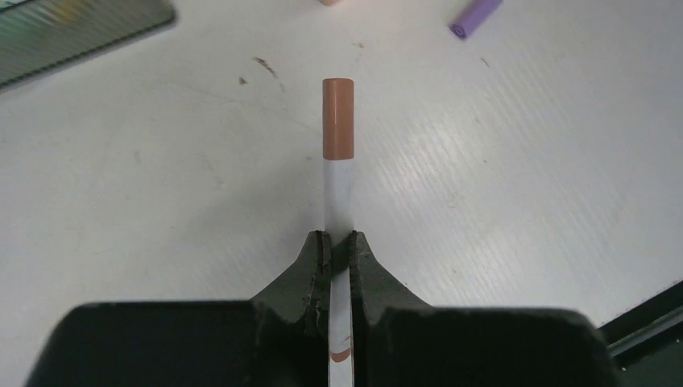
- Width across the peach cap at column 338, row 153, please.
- approx. 1.1 cm
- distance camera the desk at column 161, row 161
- approx. 20.9 cm
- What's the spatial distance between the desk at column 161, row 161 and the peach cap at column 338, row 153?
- approx. 13.5 cm
